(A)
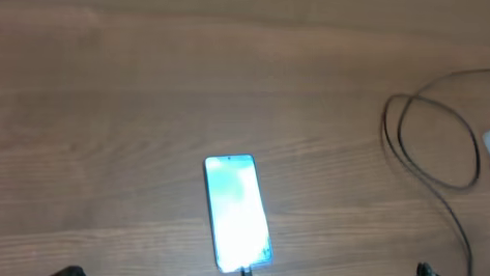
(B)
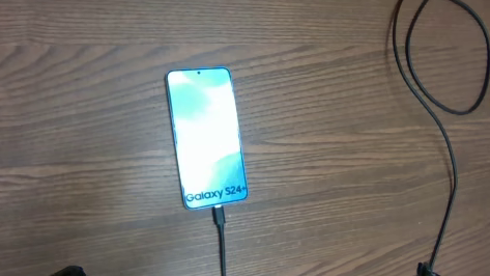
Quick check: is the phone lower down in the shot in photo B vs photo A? no
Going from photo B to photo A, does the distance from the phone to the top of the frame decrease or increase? increase
